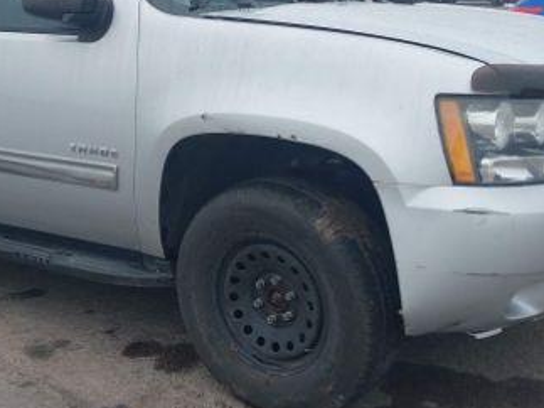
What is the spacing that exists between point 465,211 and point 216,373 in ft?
3.75

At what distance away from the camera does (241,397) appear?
131 inches

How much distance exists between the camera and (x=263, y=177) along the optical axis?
3.25 metres

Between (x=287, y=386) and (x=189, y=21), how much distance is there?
1313 millimetres

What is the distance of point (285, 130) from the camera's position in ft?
9.83

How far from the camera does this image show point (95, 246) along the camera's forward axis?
12.3ft

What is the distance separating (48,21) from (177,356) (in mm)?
1452

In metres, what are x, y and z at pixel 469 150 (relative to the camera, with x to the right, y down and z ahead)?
(0.58, -0.16, 2.80)

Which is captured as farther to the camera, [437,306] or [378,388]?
[378,388]

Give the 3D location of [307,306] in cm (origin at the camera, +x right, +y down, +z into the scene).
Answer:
(12, 34, 318)

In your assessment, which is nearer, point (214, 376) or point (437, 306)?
point (437, 306)

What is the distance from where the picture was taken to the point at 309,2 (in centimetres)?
379

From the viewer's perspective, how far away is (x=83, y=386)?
139 inches

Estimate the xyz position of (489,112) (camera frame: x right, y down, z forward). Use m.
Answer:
(0.64, -0.27, 2.83)

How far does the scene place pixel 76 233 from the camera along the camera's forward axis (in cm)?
374

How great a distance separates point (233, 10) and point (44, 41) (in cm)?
77

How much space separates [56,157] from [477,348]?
1.88 meters

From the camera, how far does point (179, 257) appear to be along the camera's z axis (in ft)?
11.1

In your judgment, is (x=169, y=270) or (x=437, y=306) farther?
(x=169, y=270)

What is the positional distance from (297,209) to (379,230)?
294 mm

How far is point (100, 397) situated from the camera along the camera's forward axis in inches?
136
